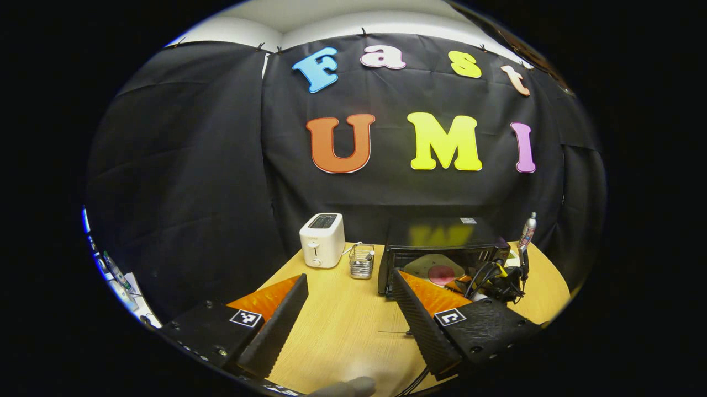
point [327, 127] depth from viewpoint: 70 cm
deeper of point [442, 218] and point [465, 124]: point [465, 124]
point [253, 246] distance from viewpoint: 70 cm
viewer distance to point [395, 183]: 69 cm
sensor-to-point [432, 204] distance: 67 cm
range point [442, 218] to point [327, 127]: 61 cm
